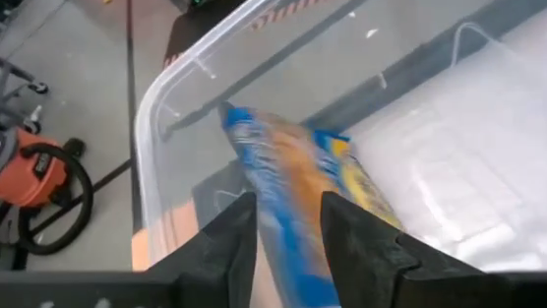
Seen from the camera, the point at [450, 80] lies at a depth of 25.8 cm.
The point at [121, 3] and the point at [31, 56] sit about 159.2 cm from each other.
The distance between the camera and the point at [31, 56] comes out to 377.1 cm.
